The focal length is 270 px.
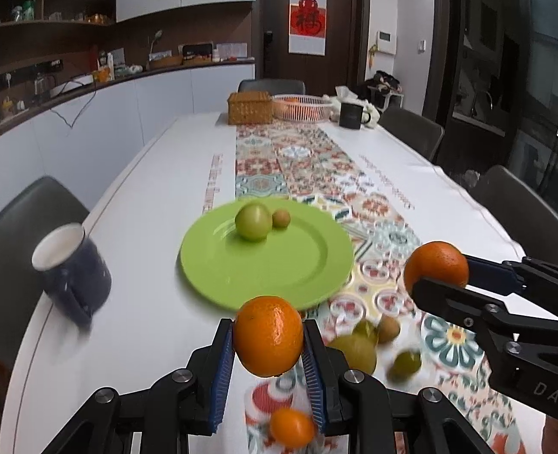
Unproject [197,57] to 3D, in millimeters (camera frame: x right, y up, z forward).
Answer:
(-582, 1306, 1634)

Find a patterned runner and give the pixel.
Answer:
(305, 174)

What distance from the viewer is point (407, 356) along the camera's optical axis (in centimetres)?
20.5

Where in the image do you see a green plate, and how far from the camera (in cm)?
[228,277], 30.1 cm

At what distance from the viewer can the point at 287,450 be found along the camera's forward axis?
0.508ft

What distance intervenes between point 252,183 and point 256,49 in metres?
1.902

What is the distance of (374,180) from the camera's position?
1.824ft

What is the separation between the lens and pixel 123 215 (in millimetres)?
420

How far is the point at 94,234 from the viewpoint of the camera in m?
0.374

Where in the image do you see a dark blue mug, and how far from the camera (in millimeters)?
(73, 268), 213 millimeters

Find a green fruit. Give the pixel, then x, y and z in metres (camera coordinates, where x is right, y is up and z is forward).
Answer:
(253,221), at (-0.032, 0.007, 0.337)

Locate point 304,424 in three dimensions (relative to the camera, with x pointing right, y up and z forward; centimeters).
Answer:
(2.1, -14.4, 15.4)

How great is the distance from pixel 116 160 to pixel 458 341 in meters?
1.709

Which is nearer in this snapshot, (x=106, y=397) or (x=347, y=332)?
(x=106, y=397)

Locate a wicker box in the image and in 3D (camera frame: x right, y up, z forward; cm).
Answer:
(250, 107), at (-9.6, 42.4, 86.3)

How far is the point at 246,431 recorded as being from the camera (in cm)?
16.7

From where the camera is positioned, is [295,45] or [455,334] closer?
[455,334]

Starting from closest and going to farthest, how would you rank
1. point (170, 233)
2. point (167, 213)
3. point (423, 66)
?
point (170, 233)
point (167, 213)
point (423, 66)

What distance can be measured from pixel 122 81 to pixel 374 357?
6.326ft

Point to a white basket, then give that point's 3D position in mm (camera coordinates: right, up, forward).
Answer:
(301, 107), at (88, 450, 920)

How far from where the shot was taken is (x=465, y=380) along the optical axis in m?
0.196

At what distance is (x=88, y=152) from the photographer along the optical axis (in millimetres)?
1042

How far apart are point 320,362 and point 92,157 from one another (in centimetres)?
145.2
